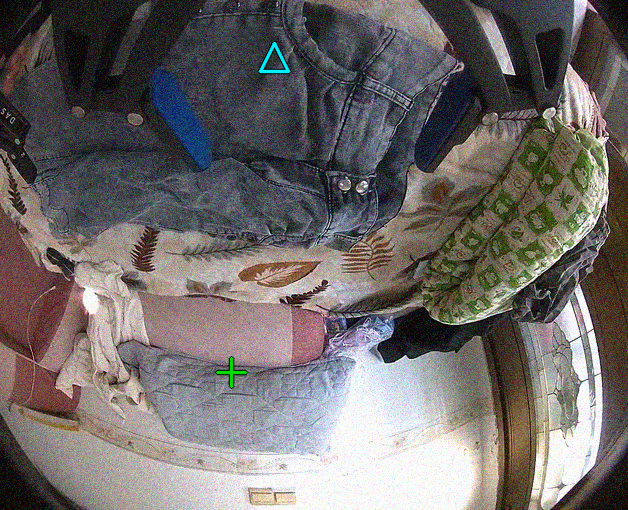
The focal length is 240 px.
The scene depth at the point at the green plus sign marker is 532 mm.
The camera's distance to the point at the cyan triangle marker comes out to 151 mm.
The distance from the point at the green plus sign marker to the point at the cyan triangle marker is 649 mm.
